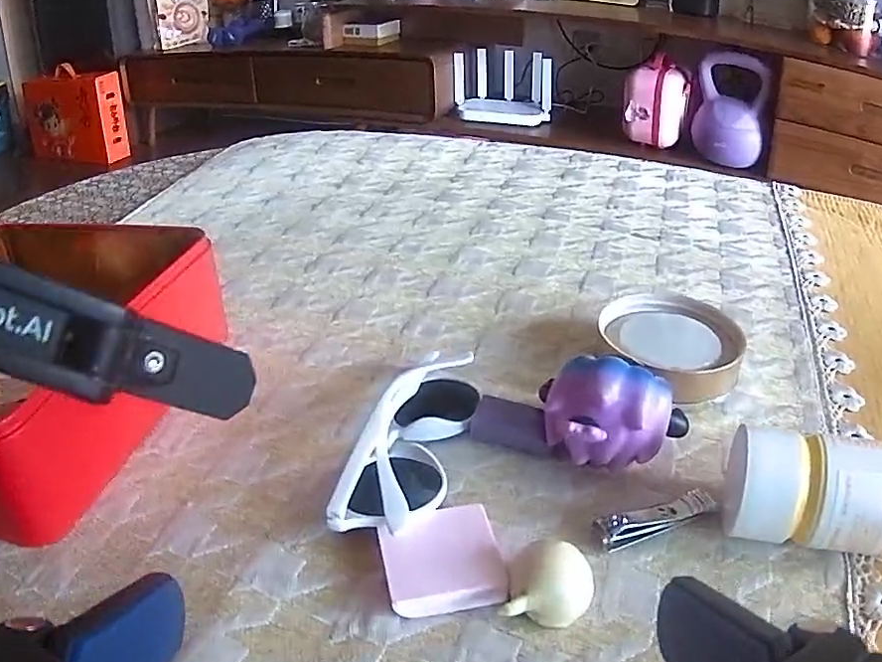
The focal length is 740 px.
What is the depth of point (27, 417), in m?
0.26
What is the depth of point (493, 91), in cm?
184.6
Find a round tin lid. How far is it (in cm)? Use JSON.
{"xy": [674, 338], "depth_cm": 35.4}
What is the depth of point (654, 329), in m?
0.36
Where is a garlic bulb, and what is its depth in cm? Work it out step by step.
Pixel: (555, 572)
Opposite edges: (545, 628), (556, 539)
Span in the image = √((556 − 545)² + (628 − 539)²) = 90 px
Real span ≈ 3.1 cm
Depth = focal length × real span ÷ span in the image = 740 × 3.1 ÷ 90 = 25.5 cm
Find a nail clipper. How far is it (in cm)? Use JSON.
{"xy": [650, 517], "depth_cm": 27.6}
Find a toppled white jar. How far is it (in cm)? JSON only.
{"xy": [848, 492], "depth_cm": 23.7}
